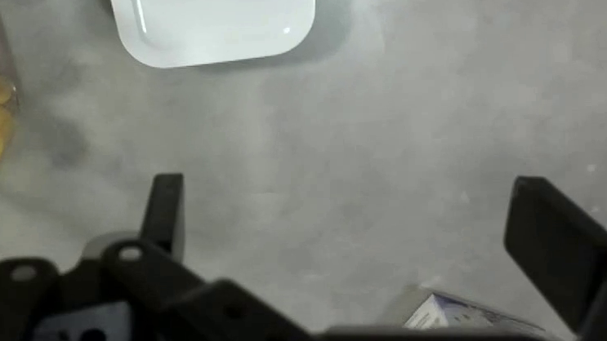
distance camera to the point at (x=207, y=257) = 0.456 metres.
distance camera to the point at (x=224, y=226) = 0.440 metres.
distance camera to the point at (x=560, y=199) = 0.148 metres.
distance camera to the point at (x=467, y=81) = 0.399 metres.
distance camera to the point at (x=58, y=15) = 0.322 metres.
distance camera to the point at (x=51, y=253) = 0.428 metres.
